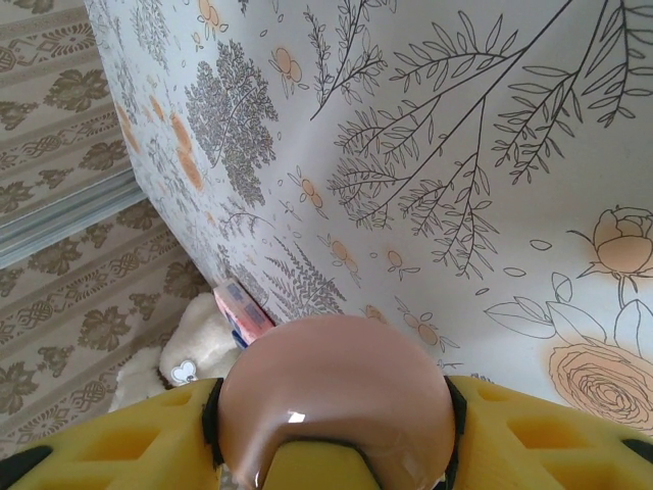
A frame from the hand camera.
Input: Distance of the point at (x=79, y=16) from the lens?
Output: Roughly 38.3 cm.
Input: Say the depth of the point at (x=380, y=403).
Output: Maybe 7.4 cm.
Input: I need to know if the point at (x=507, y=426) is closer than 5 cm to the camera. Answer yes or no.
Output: No
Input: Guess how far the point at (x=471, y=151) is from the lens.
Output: 11.5 cm, roughly.
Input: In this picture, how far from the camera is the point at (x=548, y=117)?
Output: It's roughly 9.3 cm from the lens.
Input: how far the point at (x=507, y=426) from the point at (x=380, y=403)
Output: roughly 2.2 cm
